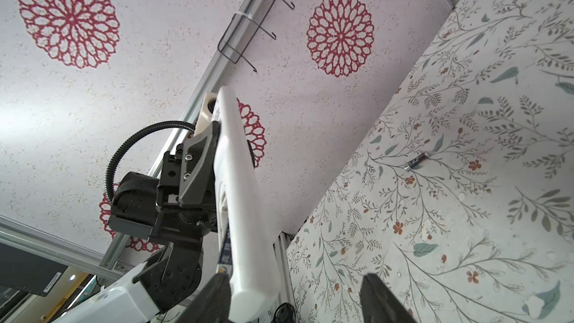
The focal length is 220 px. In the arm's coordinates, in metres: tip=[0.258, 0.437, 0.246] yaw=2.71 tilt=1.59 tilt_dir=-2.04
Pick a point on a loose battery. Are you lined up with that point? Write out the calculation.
Loose battery: pixel (414, 161)
Spot straight below the gripper: below the image
Error right in the image: about 0.062 m
Error up in the image: about 0.258 m
Image right, in the arm's axes = (cos(yaw), sin(yaw)) = (cos(2.71), sin(2.71)) = (-0.908, 0.418)
Image up, in the arm's axes = (-sin(yaw), cos(yaw)) = (-0.418, -0.908)
Move = error right * image right + error up * image up = 0.062 * (-0.908, 0.418) + 0.258 * (-0.418, -0.908) = (-0.164, -0.208) m
Target = tip + move = (0.258, 0.437) + (-0.164, -0.208) = (0.094, 0.229) m
Length of the move = sqrt((-0.164)^2 + (-0.208)^2) = 0.265 m
Lined up (within 0.02 m)? 0.265 >= 0.02, so no
